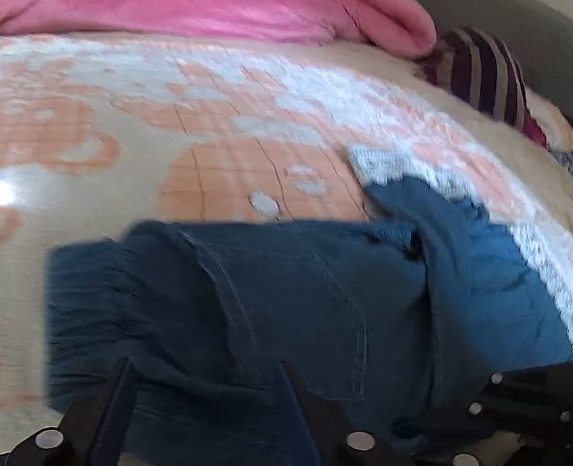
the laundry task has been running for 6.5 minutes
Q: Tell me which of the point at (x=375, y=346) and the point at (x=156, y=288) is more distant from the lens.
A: point at (x=375, y=346)
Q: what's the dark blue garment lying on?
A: a patterned bedspread
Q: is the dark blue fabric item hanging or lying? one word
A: lying
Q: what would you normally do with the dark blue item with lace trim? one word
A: wear
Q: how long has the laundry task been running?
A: it's been running for 6.5 minutes.
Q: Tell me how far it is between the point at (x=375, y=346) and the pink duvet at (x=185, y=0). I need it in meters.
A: 0.835
